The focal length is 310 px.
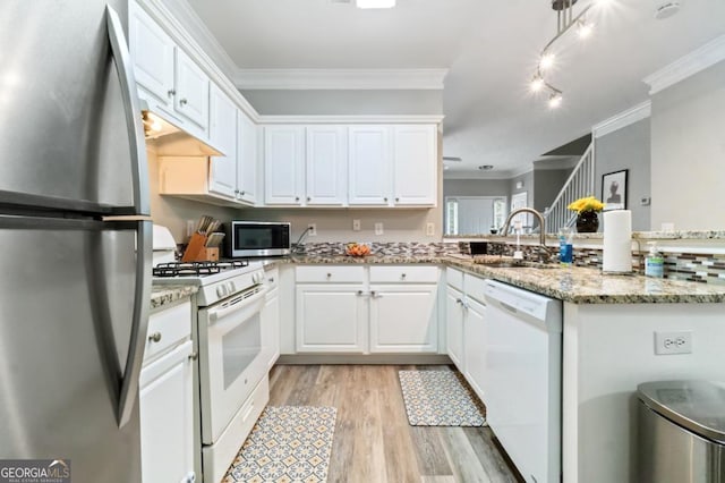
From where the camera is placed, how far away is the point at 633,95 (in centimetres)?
363

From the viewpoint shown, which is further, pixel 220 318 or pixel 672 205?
pixel 672 205

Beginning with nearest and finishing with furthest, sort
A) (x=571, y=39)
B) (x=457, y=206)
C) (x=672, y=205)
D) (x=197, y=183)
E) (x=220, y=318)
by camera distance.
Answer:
(x=220, y=318) → (x=197, y=183) → (x=571, y=39) → (x=672, y=205) → (x=457, y=206)

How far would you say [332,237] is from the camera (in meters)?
3.25

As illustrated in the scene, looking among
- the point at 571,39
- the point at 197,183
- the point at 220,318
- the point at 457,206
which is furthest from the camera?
the point at 457,206

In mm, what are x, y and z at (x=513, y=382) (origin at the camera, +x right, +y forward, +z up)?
(662, 1364, -618)

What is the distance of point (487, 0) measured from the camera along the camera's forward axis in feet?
6.92

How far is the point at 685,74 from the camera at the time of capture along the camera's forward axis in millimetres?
2961

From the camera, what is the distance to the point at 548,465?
44.0 inches

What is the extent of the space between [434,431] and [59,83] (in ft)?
6.82

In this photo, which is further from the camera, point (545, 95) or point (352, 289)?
point (545, 95)

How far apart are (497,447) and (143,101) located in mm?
2352

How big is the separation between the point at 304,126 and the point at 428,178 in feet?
4.20

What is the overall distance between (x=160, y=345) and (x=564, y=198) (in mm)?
7078

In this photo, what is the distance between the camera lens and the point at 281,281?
2.69m

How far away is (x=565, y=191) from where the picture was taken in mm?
6141

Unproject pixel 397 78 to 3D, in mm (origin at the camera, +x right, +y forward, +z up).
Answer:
(342, 3086, 1610)

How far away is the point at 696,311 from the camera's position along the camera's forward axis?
3.43 ft

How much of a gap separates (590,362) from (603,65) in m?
3.26

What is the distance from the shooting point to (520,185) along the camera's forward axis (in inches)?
324

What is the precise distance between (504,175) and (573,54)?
6.30 metres

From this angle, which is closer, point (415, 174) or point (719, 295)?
point (719, 295)

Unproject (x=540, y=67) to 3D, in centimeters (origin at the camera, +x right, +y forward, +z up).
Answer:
(136, 237, 132)
